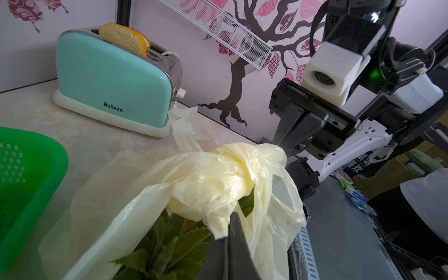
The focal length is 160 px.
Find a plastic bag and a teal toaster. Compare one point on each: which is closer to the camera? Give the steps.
Plastic bag: at (196, 181), depth ≈ 9.4 cm
Teal toaster: at (120, 86), depth ≈ 37.0 cm
Depths: 9.4 < 37.0
Closer to the camera: plastic bag
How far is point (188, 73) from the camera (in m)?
0.682
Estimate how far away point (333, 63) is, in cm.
11.5
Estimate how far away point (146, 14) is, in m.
0.598
